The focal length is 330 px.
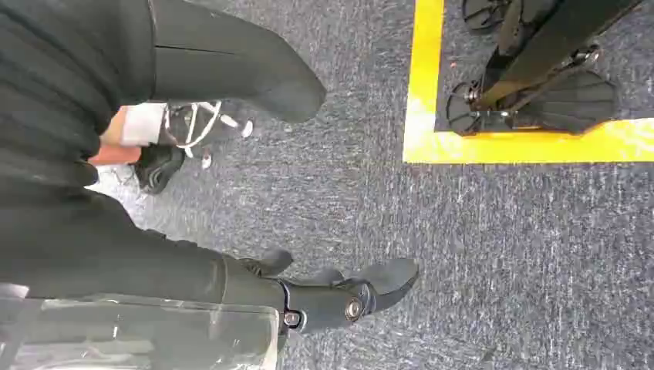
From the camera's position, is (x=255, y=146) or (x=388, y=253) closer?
(x=388, y=253)

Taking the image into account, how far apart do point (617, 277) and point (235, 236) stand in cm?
81.7

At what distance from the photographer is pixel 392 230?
2.191ft

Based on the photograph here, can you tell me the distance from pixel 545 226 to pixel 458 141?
19.8cm

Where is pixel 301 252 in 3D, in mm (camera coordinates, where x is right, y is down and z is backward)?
(-62, 155, -796)

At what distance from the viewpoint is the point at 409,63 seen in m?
0.675

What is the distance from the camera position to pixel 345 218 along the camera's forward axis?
733mm

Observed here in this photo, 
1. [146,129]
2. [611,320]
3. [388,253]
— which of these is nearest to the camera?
[611,320]

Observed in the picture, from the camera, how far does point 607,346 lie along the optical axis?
0.463 meters

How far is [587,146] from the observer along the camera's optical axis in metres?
0.496

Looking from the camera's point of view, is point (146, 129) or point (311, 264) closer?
point (311, 264)

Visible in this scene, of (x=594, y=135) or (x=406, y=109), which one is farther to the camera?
(x=406, y=109)

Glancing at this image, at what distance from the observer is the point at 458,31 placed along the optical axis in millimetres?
624

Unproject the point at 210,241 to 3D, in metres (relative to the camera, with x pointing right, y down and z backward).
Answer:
(-0.351, 0.163, -1.001)

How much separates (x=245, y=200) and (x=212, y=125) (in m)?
0.268

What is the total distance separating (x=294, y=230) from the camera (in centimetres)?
81.4

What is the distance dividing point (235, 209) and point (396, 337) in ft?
1.794

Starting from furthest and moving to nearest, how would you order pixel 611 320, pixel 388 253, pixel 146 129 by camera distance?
pixel 146 129
pixel 388 253
pixel 611 320

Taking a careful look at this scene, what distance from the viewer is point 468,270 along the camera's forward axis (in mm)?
578

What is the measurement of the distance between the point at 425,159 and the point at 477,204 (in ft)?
0.416

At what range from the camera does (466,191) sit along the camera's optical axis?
23.30 inches

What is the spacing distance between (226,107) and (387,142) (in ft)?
1.789

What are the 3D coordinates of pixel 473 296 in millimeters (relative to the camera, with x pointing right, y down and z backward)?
(249, 187, -569)
